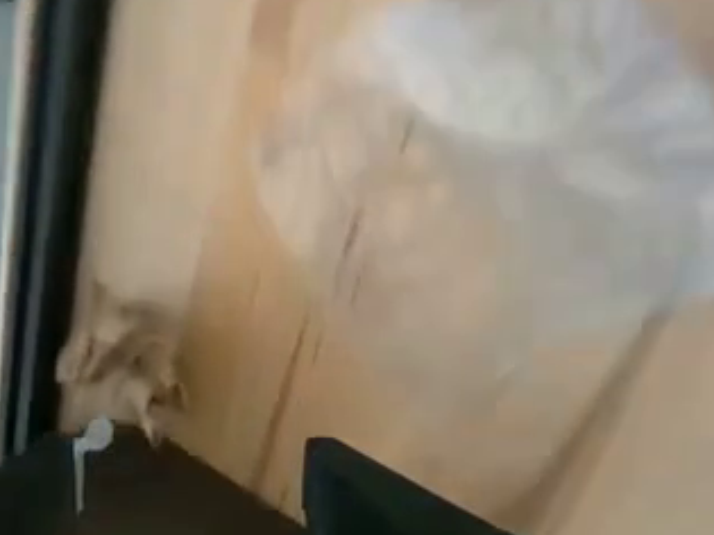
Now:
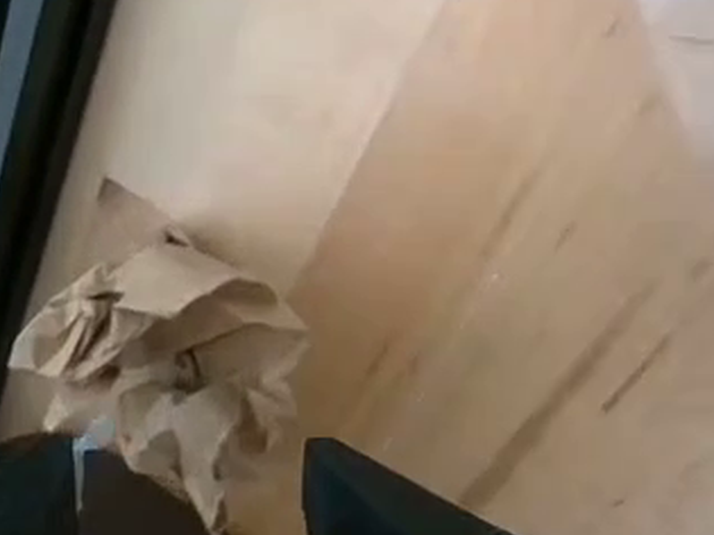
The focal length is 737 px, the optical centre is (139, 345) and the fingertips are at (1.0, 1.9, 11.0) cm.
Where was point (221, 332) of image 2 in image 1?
[143, 349]
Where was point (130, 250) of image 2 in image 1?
[105, 317]
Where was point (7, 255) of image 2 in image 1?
[51, 328]
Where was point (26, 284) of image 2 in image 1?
[63, 343]
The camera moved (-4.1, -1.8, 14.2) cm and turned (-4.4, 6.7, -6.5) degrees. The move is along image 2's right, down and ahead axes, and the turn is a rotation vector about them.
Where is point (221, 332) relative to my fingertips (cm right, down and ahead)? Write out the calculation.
In image 1: (143, 349)
Lens distortion: small
With the camera's turn undone = (143, 349) rotated by (4.4, -6.7, 6.5) degrees = (59, 288)
Disparity in x = 59 - 221 = -162 px
Pixels from centre = 59 - 139 = -80 px
Depth = (focal length * move right - pixels from centre * move ahead) / disparity = (737 * (-4.1) - (-80) * 14.2) / (-162) = (-3021.7 - (-1136)) / (-162) = -1885.7 / (-162) = 11.6 cm
Right of the camera = (x - centre x) * depth / focal length = (221 - 139) * 11.6 / 737 = 1.3 cm
Down from the camera = (y - centre y) * depth / focal length = (332 - 345) * 11.6 / 737 = -0.2 cm
Offset = (right, down, depth) - fingertips = (1.3, -0.2, 11.6) - (1.0, 1.9, 11.0) = (0.3, -2.1, 0.6) cm
Between the fingers? maybe
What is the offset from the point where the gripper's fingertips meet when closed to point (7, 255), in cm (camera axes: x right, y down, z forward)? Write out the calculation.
In image 1: (51, 328)
Lens distortion: small
With the camera's turn undone = (51, 328) rotated by (4.4, -6.7, 6.5) degrees = (-33, 255)
Disparity in x = -33 - 7 = -40 px
Pixels from centre = -33 - 139 = -172 px
Depth = (focal length * move right - pixels from centre * move ahead) / disparity = (737 * (-4.1) - (-172) * 14.2) / (-40) = (-3021.7 - (-2442.4)) / (-40) = -579.3 / (-40) = 14.5 cm
Right of the camera = (x - centre x) * depth / focal length = (7 - 139) * 14.5 / 737 = -2.6 cm
Down from the camera = (y - centre y) * depth / focal length = (255 - 345) * 14.5 / 737 = -1.8 cm
Offset = (right, down, depth) - fingertips = (-2.6, -1.8, 14.5) - (1.0, 1.9, 11.0) = (-3.6, -3.7, 3.5) cm
Between the fingers? no
